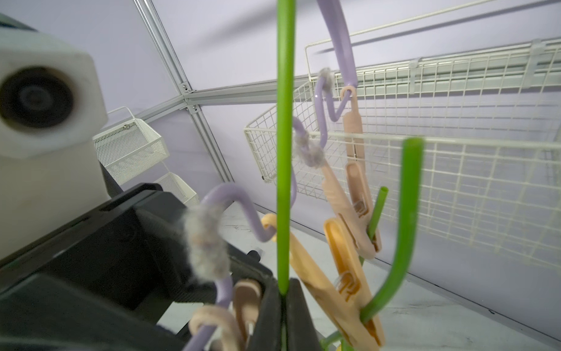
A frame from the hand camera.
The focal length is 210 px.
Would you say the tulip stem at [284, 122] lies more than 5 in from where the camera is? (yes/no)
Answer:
No.
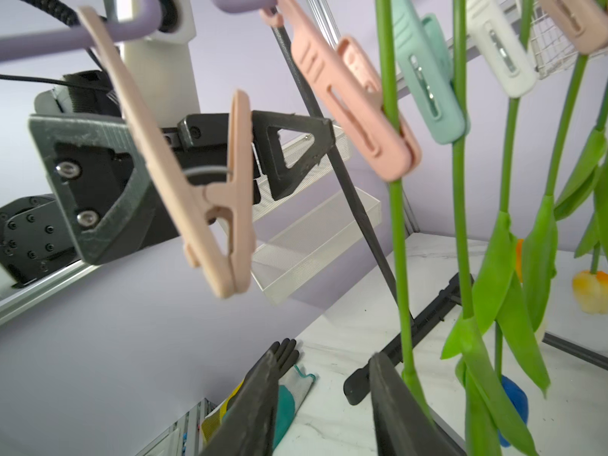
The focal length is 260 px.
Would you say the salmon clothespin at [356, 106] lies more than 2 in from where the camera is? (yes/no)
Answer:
Yes.
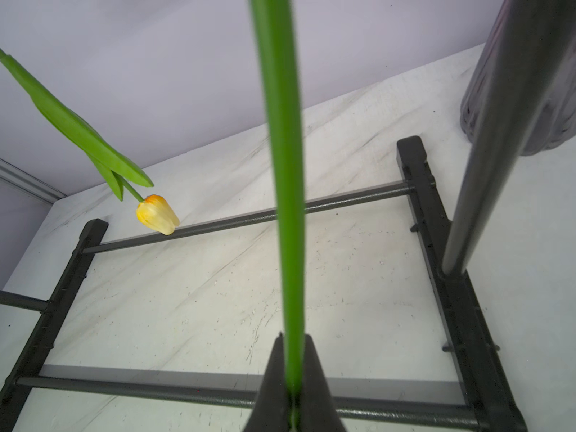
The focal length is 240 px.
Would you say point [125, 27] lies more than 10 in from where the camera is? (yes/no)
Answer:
Yes.
